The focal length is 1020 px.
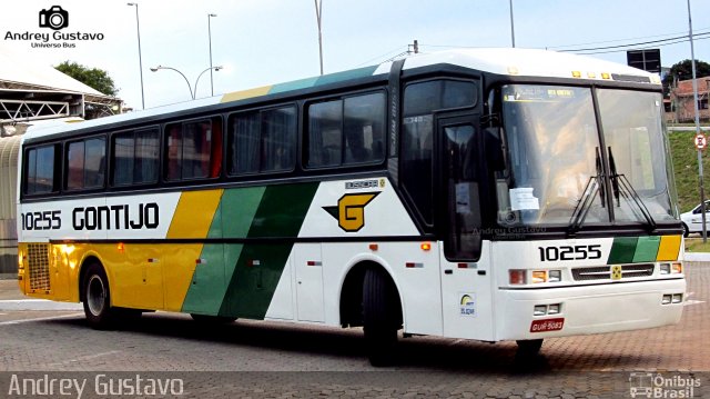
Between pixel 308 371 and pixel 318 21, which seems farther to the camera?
pixel 318 21

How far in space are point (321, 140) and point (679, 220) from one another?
4250mm

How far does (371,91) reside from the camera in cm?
1173

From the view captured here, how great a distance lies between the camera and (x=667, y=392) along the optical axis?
891cm

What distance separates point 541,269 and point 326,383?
8.07 feet

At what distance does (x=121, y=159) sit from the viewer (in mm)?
16547

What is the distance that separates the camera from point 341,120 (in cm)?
1213

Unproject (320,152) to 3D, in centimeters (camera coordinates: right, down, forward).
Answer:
(-42, -56, 1238)

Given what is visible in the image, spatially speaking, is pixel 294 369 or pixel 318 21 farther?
pixel 318 21

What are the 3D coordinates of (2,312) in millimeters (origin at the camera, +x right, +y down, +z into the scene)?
(-7604, 2443, 22094)

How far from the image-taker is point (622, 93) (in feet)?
35.7

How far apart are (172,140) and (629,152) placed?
283 inches

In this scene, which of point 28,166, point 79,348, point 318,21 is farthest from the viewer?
point 318,21

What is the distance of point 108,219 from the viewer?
16.8 metres

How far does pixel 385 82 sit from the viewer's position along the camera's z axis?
11531 millimetres

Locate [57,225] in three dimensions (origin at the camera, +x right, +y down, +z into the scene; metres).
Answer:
(-5.33, 0.46, 18.30)

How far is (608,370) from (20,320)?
13.0 meters

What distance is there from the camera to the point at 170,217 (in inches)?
599

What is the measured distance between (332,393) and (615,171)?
12.0 feet

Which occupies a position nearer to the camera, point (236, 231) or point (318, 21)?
point (236, 231)

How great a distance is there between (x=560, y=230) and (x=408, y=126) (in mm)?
2133

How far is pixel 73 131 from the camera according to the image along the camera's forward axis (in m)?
18.0

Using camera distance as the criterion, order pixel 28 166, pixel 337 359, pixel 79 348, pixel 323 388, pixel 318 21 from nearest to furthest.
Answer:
pixel 323 388 < pixel 337 359 < pixel 79 348 < pixel 28 166 < pixel 318 21
